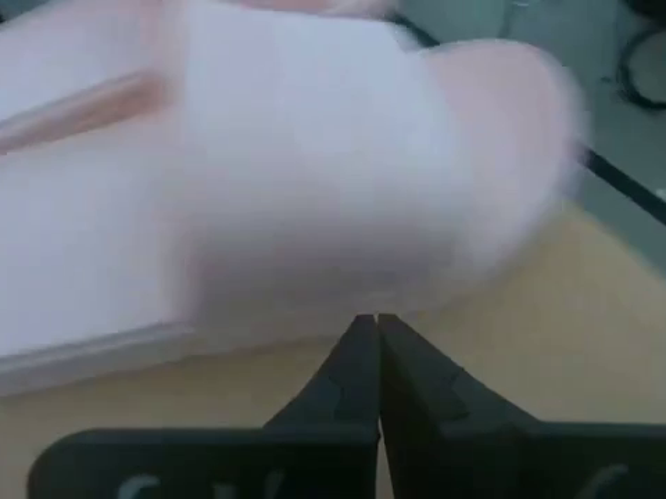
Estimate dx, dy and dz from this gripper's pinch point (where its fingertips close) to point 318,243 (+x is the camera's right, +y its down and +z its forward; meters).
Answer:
(-0.015, -0.021, 0.005)

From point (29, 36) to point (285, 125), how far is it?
16.8 centimetres

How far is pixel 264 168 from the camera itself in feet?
0.359

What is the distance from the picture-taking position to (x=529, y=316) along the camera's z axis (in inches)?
5.06

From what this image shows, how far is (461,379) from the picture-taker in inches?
2.83

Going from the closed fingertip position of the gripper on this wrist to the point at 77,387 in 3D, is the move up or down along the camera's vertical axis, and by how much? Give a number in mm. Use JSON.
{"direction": "down", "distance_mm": 22}

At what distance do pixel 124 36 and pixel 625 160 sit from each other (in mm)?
1463

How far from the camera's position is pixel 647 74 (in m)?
1.423

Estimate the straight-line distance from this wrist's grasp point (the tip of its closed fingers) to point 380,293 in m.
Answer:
0.021

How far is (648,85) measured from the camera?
4.577 feet

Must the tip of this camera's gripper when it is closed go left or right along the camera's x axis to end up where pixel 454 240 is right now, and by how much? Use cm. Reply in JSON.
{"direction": "right", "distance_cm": 2.3}

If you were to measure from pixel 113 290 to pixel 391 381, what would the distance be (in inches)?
3.54

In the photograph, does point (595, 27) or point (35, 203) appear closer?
point (35, 203)

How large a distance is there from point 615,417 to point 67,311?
0.149 meters

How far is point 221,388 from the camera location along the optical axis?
0.422 ft

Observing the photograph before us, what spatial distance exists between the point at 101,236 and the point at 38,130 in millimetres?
66

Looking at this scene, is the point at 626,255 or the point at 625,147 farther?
the point at 625,147

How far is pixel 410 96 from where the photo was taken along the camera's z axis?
136mm

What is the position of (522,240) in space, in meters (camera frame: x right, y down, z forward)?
(0.060, -0.003, 0.141)

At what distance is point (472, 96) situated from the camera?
0.536 ft

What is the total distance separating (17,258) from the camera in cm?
13.6

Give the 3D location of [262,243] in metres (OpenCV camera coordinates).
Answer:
(-0.017, -0.002, 0.109)

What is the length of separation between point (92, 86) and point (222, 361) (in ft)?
0.397

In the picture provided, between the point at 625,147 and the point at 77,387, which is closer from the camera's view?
the point at 77,387

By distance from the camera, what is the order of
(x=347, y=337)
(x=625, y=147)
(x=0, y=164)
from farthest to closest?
(x=625, y=147), (x=0, y=164), (x=347, y=337)

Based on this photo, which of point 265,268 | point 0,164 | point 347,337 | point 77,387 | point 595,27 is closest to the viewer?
point 347,337

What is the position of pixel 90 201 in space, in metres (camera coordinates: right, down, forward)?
(-0.080, -0.016, 0.148)
